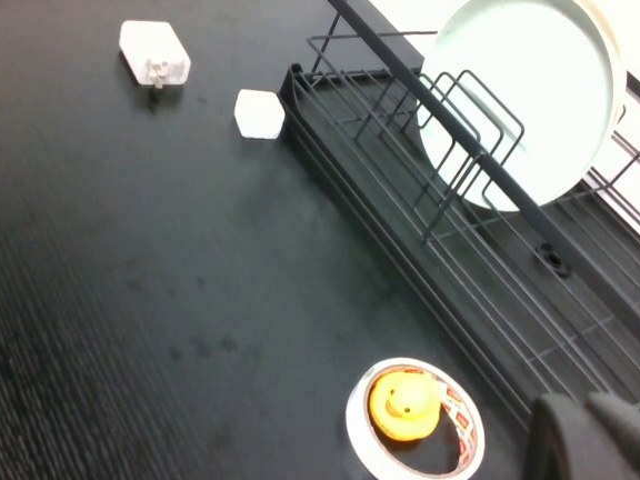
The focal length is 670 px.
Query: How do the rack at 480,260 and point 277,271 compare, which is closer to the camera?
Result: point 277,271
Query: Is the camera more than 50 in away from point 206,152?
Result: no
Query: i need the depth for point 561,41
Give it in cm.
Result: about 58.4 cm
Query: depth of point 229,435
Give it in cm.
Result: about 41.1 cm
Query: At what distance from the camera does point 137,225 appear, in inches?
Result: about 19.4 in
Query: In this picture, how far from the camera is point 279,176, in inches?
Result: about 23.1 in
